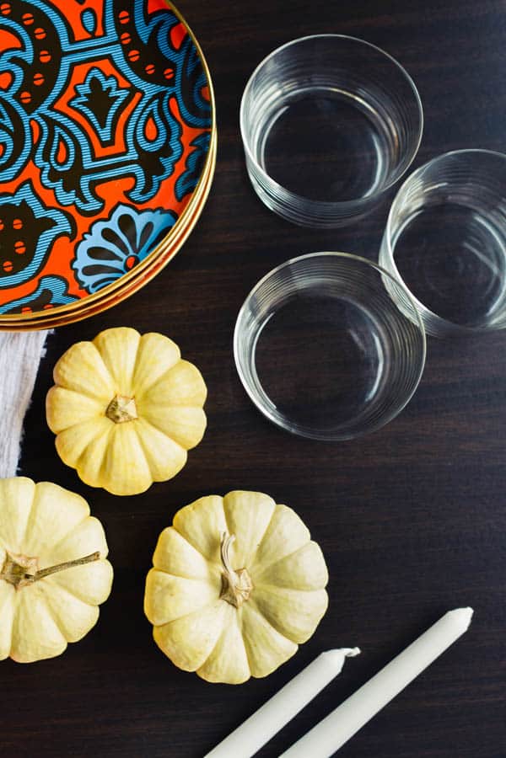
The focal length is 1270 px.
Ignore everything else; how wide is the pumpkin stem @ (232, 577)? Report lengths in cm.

1.1 centimetres

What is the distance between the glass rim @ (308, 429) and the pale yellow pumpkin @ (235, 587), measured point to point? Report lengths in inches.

3.5 inches

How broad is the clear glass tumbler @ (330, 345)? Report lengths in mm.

87 millimetres

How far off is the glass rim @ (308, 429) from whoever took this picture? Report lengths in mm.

581 millimetres

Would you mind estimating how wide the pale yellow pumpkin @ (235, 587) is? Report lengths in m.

0.081 metres

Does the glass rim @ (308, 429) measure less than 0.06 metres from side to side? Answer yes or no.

No

